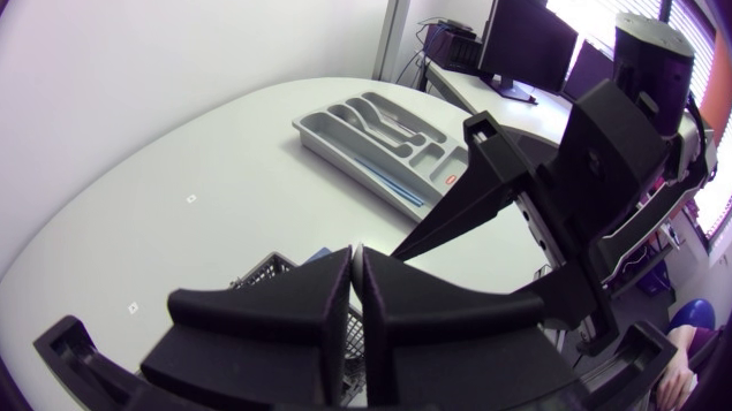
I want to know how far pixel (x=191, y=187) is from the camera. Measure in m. 0.425 m
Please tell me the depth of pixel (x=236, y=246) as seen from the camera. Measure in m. 0.373 m
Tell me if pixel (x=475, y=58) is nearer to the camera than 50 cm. No
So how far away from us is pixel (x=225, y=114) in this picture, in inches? 23.4 in
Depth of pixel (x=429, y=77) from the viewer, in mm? 1254 mm
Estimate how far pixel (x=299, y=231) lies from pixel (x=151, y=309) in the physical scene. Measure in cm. 27.9 cm
